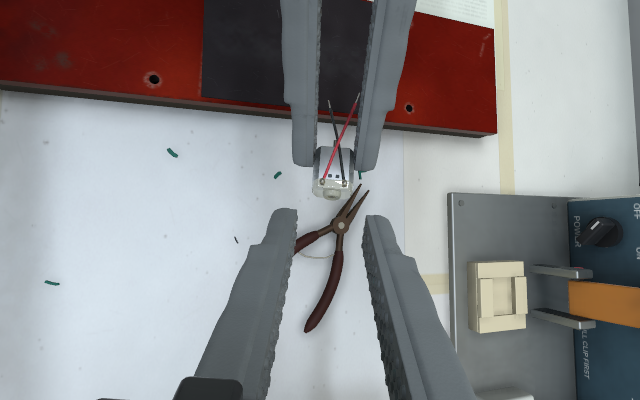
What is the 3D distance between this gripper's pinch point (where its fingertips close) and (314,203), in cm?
12.1

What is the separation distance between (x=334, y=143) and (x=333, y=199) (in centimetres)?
3.1

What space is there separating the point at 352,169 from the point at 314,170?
0.064 ft

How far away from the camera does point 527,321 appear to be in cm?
33.9

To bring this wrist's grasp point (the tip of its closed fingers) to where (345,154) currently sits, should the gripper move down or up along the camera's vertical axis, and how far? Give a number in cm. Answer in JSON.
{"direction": "up", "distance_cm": 3.7}

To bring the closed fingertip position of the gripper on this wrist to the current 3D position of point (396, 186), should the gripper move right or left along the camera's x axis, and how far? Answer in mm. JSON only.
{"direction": "right", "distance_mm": 63}

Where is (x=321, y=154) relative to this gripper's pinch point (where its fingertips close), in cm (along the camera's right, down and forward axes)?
(-0.4, -3.7, 1.4)

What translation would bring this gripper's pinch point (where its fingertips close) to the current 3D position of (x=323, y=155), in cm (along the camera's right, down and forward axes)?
(-0.3, -3.6, 1.4)

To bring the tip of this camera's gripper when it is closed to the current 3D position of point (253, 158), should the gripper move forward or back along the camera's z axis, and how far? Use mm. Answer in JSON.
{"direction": "forward", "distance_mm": 107}

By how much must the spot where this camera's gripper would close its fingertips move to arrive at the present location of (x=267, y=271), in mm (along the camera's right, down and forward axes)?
(-21, 9, -56)

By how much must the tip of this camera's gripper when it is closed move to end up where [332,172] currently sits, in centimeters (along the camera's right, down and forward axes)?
(0.2, -2.7, 1.1)

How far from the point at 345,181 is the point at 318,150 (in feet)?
0.078

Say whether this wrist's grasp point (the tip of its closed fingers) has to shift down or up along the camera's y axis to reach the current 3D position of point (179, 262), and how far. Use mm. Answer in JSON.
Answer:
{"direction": "down", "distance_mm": 31}

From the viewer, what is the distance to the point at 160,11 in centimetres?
23.8

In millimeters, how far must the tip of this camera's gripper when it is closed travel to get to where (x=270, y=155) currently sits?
129

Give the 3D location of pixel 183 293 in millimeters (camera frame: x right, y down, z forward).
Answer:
(-97, 67, 252)

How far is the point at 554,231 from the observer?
14.11 inches

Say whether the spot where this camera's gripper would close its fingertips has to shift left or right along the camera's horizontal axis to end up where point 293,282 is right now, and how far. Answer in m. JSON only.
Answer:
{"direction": "left", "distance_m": 0.026}

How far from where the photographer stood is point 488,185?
0.346 meters

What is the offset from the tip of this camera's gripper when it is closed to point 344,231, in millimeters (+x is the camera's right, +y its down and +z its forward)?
(15, 12, 118)
